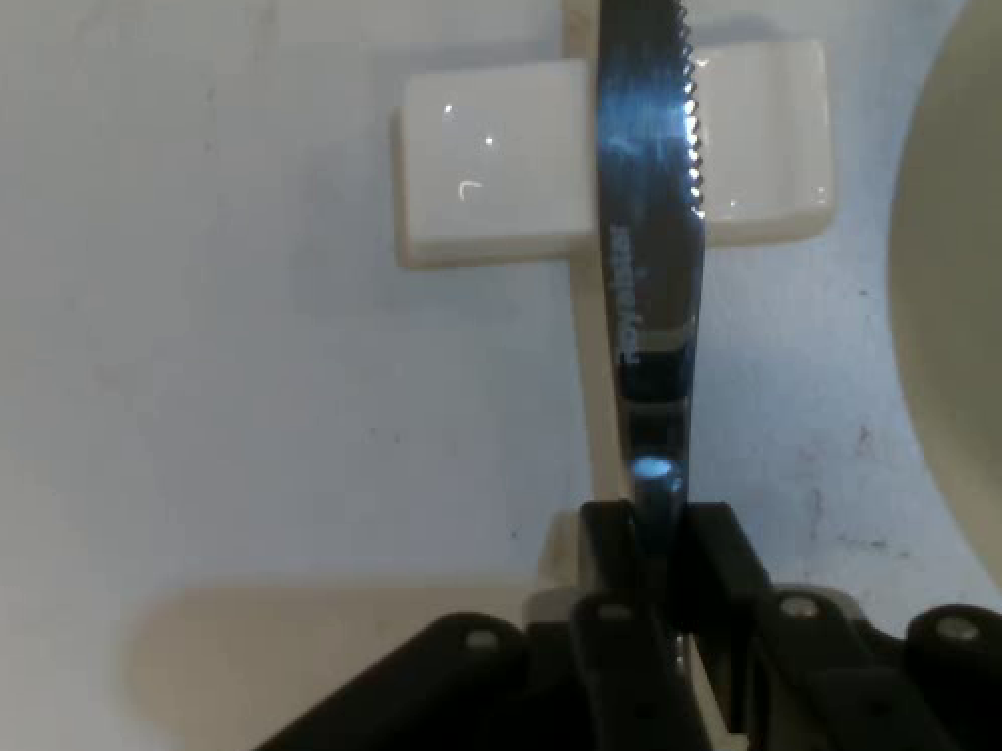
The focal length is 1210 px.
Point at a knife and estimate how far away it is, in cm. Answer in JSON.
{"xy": [649, 147], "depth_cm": 16.0}
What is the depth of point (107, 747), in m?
0.227
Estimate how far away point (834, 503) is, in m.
0.216
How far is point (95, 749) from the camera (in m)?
0.227
